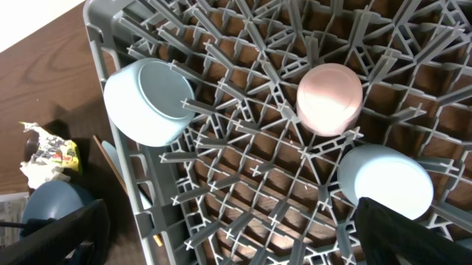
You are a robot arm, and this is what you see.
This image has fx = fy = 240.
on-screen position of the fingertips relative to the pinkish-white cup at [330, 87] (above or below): below
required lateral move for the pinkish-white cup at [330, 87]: right
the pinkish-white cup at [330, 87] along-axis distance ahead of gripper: 144 millimetres
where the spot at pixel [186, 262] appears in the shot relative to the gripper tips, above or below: below
